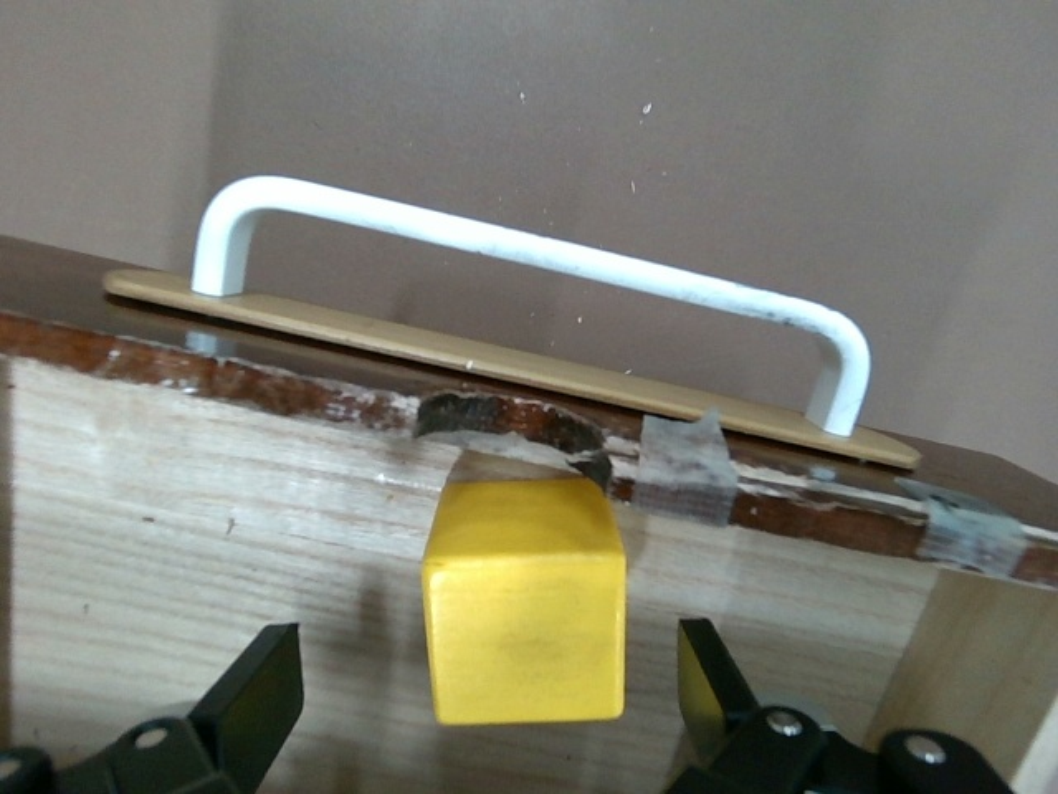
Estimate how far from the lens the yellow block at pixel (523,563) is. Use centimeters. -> It's 14 cm away.
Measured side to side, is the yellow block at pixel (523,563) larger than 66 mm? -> no
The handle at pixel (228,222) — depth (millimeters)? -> About 143 mm from the camera.
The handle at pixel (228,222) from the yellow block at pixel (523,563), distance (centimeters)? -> 10 cm
